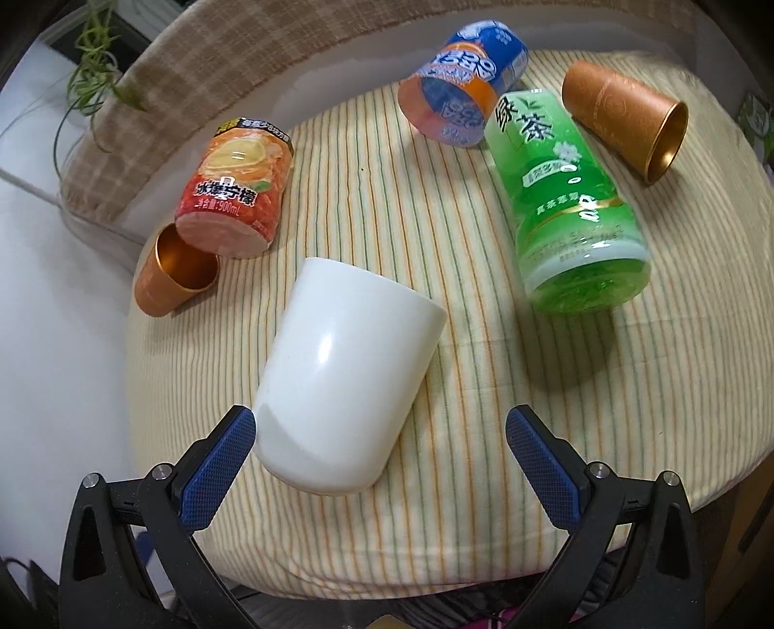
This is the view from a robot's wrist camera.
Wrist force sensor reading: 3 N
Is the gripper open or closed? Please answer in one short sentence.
The gripper is open.
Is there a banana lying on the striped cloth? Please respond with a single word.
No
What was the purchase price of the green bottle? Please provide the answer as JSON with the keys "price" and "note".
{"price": null, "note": "The price cannot be determined from the photo."}
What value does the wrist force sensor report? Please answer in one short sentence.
The wrist force sensor reports 3 N.
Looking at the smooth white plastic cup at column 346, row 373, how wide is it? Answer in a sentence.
I'd estimate 6.4 centimetres.
